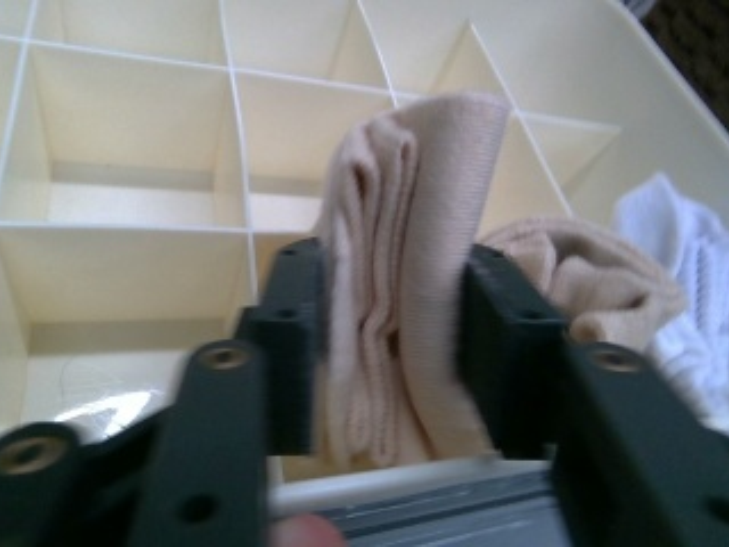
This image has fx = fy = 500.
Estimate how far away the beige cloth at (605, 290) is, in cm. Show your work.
True size ≈ 4.3 cm
Edges: (534, 219), (652, 337)
Size in the image = √((652 - 534)² + (337 - 219)²) = 167 px
Distance from the camera = focal length · true size / size in the image = 500 · 4.3 / 167 = 12.9 cm
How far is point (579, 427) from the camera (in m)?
0.064
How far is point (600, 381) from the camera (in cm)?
6.4
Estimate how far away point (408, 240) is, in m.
0.095
